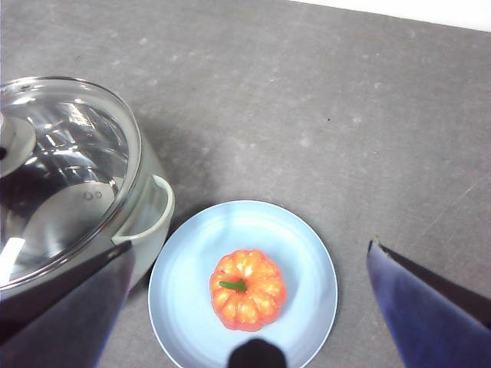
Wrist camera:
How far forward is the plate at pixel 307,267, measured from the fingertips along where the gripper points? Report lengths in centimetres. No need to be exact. 22 cm
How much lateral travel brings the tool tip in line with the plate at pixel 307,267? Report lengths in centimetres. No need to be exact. right 6 cm
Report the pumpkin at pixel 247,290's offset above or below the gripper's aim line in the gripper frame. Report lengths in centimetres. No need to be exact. down 14 cm
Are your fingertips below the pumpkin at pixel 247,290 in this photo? no
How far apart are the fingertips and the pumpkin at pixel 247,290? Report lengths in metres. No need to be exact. 0.21 m
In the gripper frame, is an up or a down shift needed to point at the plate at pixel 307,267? down
